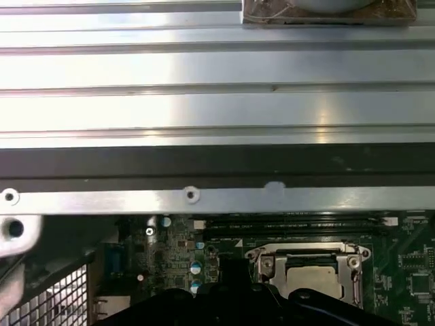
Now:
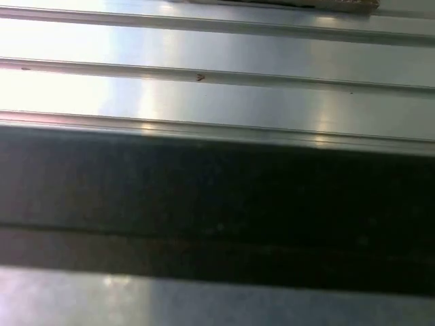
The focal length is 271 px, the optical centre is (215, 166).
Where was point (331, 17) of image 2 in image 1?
[376, 31]
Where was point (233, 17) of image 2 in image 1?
[298, 37]
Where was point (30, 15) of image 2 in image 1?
[133, 49]
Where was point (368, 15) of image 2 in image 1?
[407, 27]
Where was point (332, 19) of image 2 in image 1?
[377, 32]
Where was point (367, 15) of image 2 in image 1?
[406, 27]
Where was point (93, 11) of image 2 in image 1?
[184, 42]
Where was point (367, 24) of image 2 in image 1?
[406, 34]
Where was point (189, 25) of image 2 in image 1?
[263, 46]
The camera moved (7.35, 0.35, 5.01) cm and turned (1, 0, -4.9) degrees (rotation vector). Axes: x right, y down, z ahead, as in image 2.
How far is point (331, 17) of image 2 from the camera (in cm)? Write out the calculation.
In image 1: (376, 31)
Lens distortion: small
Without the rotation = (376, 31) rotated by (-1, 0, 4.9) degrees = (385, 51)
Disparity in x = 385 - 331 = 54 px
Pixels from centre = 385 - 215 = 170 px
Depth = (focal length * move right - pixels from centre * move ahead) / disparity = (271 * 7.35 - 170 * 5.01) / 54 = (1991.85 - 851.7) / 54 = 1140.15 / 54 = 21.1 cm
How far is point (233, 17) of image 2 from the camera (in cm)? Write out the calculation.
In image 1: (298, 37)
Lens distortion: small
Without the rotation = (298, 37) rotated by (-1, 0, 4.9) degrees = (308, 50)
Disparity in x = 308 - 233 = 75 px
Pixels from centre = 308 - 215 = 93 px
Depth = (focal length * move right - pixels from centre * move ahead) / disparity = (271 * 7.35 - 93 * 5.01) / 75 = (1991.85 - 465.93) / 75 = 1525.92 / 75 = 20.3 cm
